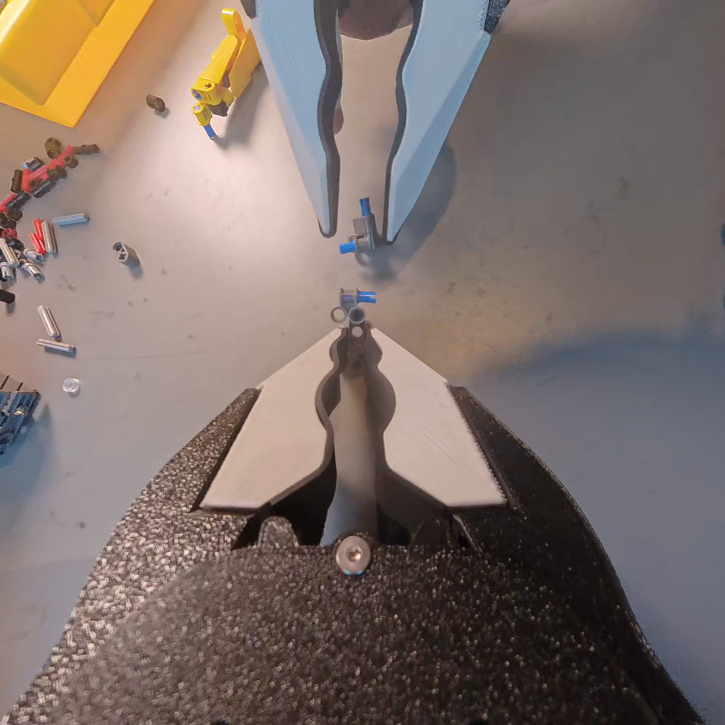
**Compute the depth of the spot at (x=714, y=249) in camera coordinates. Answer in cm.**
13.6 cm.

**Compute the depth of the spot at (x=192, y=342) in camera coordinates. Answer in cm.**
17.1 cm.

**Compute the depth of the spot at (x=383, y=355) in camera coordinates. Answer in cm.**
11.4 cm.

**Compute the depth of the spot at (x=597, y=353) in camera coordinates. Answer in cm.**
13.6 cm.

